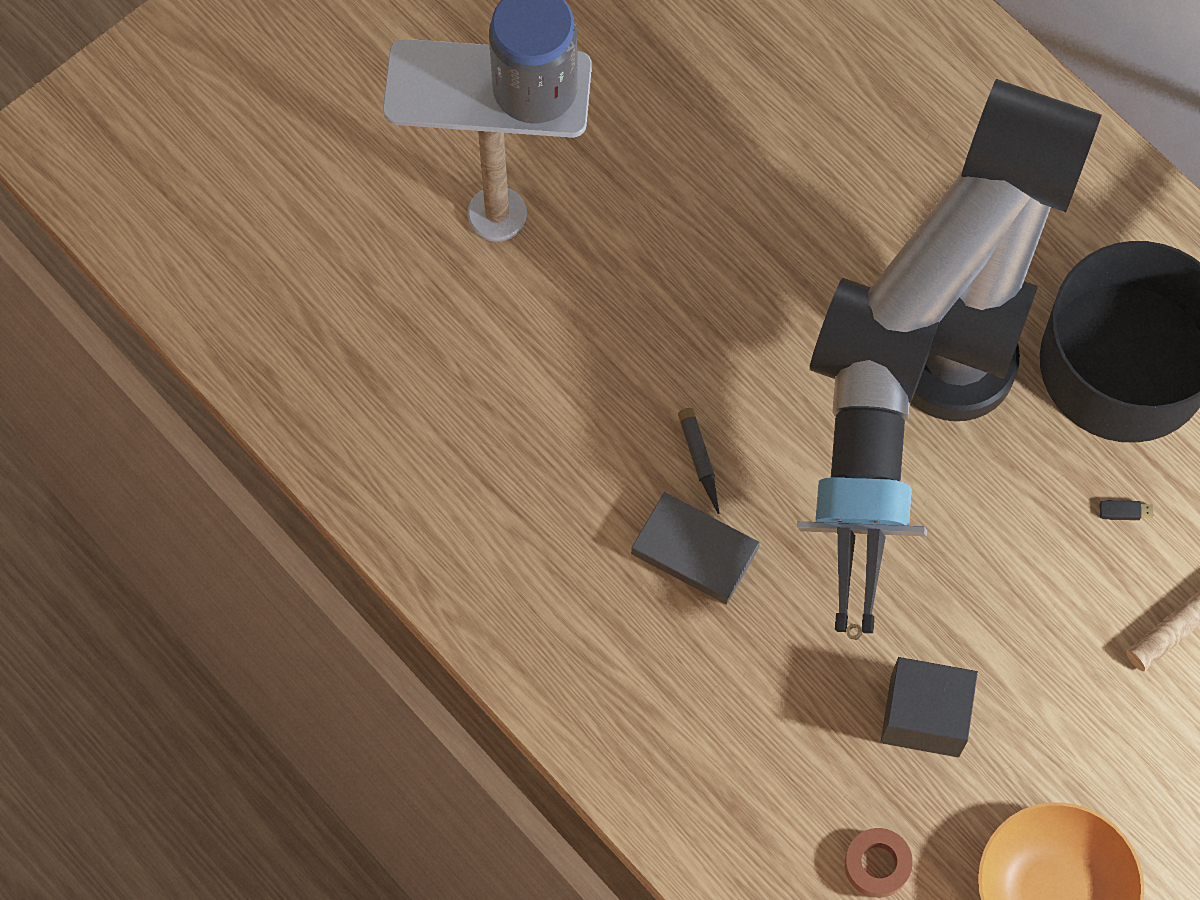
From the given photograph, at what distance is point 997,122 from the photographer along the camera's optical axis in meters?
2.304

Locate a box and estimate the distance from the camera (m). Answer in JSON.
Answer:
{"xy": [929, 707], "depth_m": 2.387}

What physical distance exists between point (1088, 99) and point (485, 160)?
627mm

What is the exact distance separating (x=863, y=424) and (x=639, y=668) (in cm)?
30.8

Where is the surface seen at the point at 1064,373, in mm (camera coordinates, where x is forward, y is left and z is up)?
(2488, -432, 71)

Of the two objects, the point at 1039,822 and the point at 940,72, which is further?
the point at 940,72

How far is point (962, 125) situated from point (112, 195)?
844 mm

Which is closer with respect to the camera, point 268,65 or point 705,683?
point 705,683

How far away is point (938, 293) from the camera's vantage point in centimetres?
238.1

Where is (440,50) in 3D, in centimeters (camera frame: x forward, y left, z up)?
(238.6, 14.2, 35.7)

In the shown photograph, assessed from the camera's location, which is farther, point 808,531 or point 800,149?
point 800,149

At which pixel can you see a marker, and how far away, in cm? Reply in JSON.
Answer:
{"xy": [699, 453], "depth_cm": 252.2}

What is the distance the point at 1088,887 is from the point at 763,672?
1.145 feet

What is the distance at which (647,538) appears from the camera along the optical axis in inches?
97.88

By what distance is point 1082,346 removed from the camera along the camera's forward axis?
2.574 metres

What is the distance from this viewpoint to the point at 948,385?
8.286ft

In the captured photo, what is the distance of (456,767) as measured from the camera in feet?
6.890

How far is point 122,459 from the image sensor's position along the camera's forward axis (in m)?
2.520

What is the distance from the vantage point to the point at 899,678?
239.6cm
